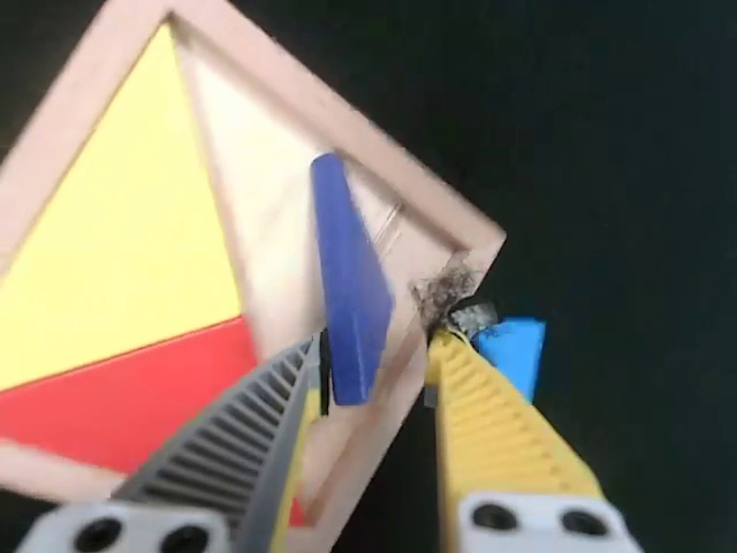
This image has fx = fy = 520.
Prompt: Depth to the spot at (x=138, y=37), please. Use centimeters. Tell me briefly.
Response: The estimated depth of the spot at (x=138, y=37) from the camera is 11.6 cm.

Prompt: Depth to the tray at (x=71, y=93), please. Use centimeters. Tell me briefly.
Response: The estimated depth of the tray at (x=71, y=93) from the camera is 11.4 cm.

Prompt: Depth to the spot at (x=693, y=372), please. Use centimeters. Tell me briefly.
Response: The estimated depth of the spot at (x=693, y=372) from the camera is 23.5 cm.

Prompt: Depth to the spot at (x=80, y=47), please. Use centimeters. Tell me briefly.
Response: The estimated depth of the spot at (x=80, y=47) from the camera is 11.4 cm.

